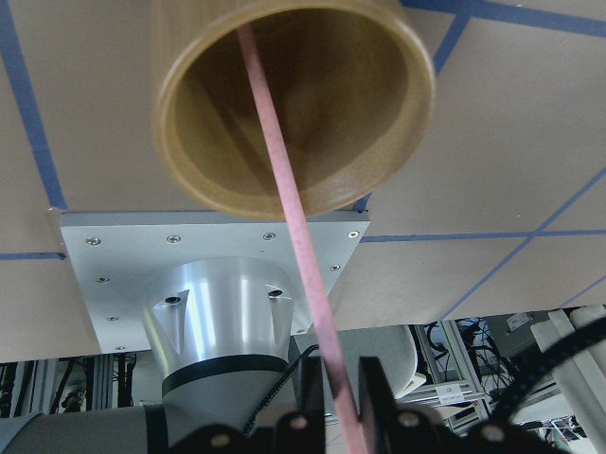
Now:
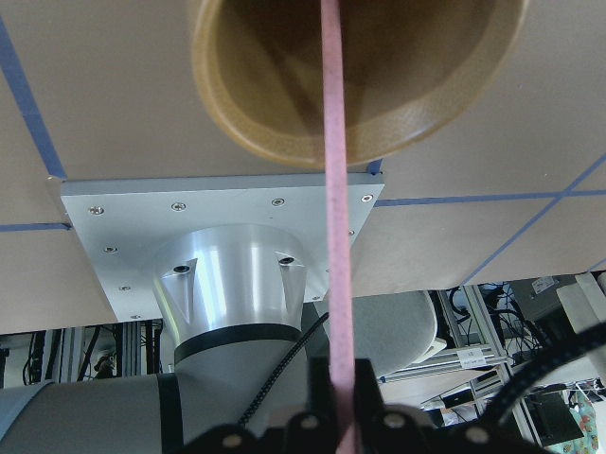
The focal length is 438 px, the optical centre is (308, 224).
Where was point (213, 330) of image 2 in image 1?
[202, 361]
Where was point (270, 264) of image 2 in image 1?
[259, 296]
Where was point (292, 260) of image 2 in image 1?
[280, 293]
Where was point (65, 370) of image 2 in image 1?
[36, 405]
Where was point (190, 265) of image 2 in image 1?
[182, 296]
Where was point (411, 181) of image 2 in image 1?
[394, 219]
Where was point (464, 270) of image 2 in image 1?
[443, 304]
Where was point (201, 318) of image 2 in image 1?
[190, 348]
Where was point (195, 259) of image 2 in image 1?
[187, 290]
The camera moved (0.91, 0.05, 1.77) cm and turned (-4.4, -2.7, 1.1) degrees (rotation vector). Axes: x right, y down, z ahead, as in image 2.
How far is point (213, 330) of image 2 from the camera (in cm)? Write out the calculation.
Same point in image 1: (202, 361)
Lens distortion: small
Corrected for the turn = (202, 361) rotated by (4.4, 2.7, -1.1) degrees = (228, 325)
Disparity in x = 228 - 213 = 15 px
Pixels from centre = 228 - 308 = -80 px
Depth = (focal length * move right - pixels from centre * move ahead) / disparity = (438 * 0.91 - (-80) * 1.77) / 15 = (398.58 - (-141.6)) / 15 = 540.18 / 15 = 36.0 cm
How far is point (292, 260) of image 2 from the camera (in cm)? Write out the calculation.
Same point in image 1: (280, 293)
Lens distortion: small
Corrected for the turn = (280, 293) rotated by (4.4, 2.7, -1.1) degrees = (302, 259)
Disparity in x = 302 - 292 = 10 px
Pixels from centre = 302 - 308 = -6 px
Depth = (focal length * move right - pixels from centre * move ahead) / disparity = (438 * 0.91 - (-6) * 1.77) / 10 = (398.58 - (-10.62)) / 10 = 409.2 / 10 = 40.9 cm
